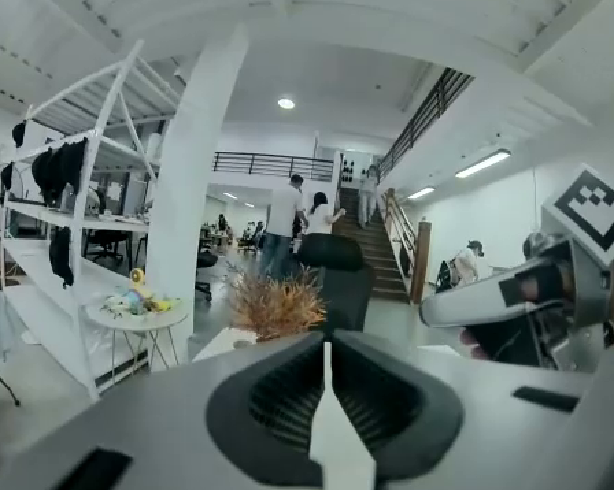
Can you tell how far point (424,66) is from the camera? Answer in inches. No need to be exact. 138in.
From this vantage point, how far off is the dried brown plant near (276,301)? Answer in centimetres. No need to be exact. 41cm.
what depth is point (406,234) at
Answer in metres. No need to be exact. 3.46m.
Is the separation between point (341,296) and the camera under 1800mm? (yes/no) Yes.
